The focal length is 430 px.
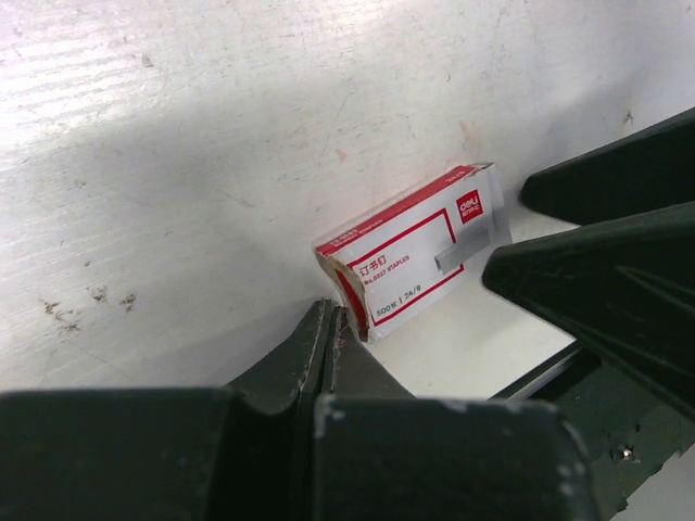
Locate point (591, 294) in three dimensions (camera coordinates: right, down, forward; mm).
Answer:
(66, 8, 113)

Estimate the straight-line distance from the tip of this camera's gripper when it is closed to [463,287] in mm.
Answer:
64

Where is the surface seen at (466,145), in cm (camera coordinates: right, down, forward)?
(4.7, -4.6, 16.4)

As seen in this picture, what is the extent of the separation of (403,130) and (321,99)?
0.032 metres

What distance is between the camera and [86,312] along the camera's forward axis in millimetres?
118

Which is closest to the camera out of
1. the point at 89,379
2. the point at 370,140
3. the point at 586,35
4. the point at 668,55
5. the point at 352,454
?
the point at 352,454

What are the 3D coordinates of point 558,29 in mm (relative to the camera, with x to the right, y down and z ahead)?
(86, -95, 171)

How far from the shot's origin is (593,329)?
0.118 meters

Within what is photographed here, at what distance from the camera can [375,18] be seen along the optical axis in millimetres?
135

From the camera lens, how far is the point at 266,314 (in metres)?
0.143

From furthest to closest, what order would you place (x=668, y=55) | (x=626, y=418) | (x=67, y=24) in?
(x=626, y=418) > (x=668, y=55) > (x=67, y=24)

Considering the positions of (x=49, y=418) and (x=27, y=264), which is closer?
(x=49, y=418)

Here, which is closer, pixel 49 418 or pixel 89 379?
pixel 49 418

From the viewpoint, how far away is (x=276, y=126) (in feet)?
0.424

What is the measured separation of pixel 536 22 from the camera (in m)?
0.165

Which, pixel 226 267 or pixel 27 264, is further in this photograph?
pixel 226 267

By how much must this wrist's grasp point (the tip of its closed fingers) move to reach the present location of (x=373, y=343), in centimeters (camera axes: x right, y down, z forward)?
(1.5, 1.1, 0.3)

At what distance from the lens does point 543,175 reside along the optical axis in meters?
0.173

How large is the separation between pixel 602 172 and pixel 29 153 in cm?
18.5

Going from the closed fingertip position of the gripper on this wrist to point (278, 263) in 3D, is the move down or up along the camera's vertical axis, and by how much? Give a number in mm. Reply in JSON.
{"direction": "up", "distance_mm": 18}

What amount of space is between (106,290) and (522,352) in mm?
183

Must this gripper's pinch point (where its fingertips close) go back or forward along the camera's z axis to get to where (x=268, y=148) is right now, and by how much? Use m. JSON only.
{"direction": "back", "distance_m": 0.019}

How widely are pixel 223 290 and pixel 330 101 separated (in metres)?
0.069

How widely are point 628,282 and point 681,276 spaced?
0.035 feet

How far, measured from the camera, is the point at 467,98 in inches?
6.24

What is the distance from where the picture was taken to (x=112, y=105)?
0.109 meters
